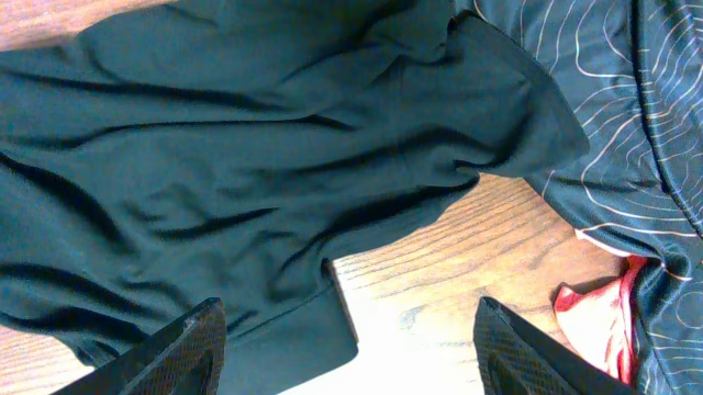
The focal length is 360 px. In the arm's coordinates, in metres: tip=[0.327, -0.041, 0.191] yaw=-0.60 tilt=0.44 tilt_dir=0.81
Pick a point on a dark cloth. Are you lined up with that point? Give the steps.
Dark cloth: pixel (243, 136)
Spot straight below the gripper: (331, 239)
Gap right in the picture ≈ -0.072 m
Gap up in the picture ≈ 0.084 m
Picture right, in the arm's axes = (cos(yaw), sin(yaw)) = (cos(-0.60), sin(-0.60)) = (0.825, -0.565)
Picture up, in the arm's axes = (-sin(yaw), cos(yaw)) = (0.565, 0.825)
Move = gap right * picture right + gap up * picture up = -0.072 * (0.825, -0.565) + 0.084 * (0.565, 0.825) = (-0.012, 0.110) m
New position = tip + move = (0.327, -0.041) + (-0.012, 0.110) = (0.315, 0.069) m
Length of the move = sqrt((-0.012)^2 + 0.110^2) = 0.111 m
Lined up (within 0.02 m)? 0.111 >= 0.02, so no
